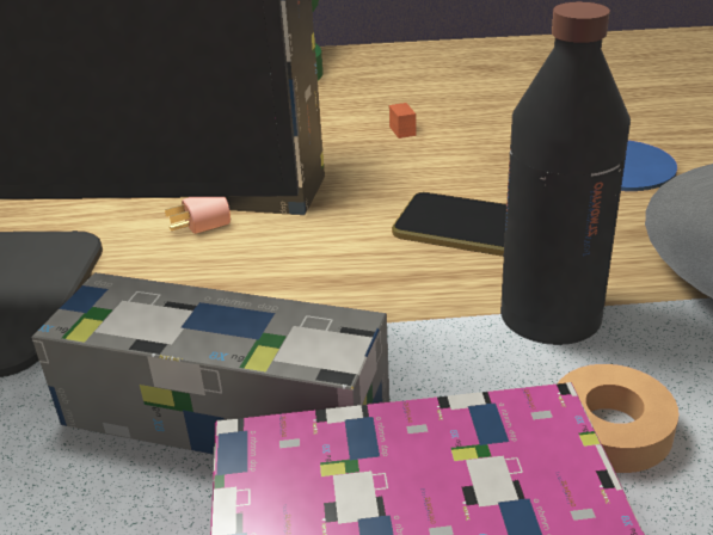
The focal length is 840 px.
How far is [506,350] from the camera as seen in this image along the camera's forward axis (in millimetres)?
542

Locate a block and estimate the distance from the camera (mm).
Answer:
(403, 120), 808 mm

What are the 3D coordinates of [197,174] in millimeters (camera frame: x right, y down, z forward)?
(-102, -59, 542)

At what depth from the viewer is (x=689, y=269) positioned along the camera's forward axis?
1.906ft

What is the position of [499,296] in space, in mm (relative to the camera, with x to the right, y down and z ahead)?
(101, 21, 592)

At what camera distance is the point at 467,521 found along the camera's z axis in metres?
0.353

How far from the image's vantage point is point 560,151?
47.0 centimetres

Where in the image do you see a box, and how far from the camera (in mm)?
[203,358], 442 mm

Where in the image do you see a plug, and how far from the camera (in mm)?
(200, 214), 670 mm

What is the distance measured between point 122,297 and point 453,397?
20.5 cm

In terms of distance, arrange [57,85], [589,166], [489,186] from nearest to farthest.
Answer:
1. [589,166]
2. [57,85]
3. [489,186]

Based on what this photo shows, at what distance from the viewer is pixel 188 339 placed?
0.456 metres

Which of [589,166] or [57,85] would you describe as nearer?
[589,166]

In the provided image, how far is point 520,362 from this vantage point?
0.531 m

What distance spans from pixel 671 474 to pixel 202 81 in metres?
0.348

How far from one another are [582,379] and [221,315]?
0.691ft

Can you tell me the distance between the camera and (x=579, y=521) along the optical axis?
35.0 cm

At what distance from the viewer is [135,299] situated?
491 mm

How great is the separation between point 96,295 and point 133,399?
0.068 m
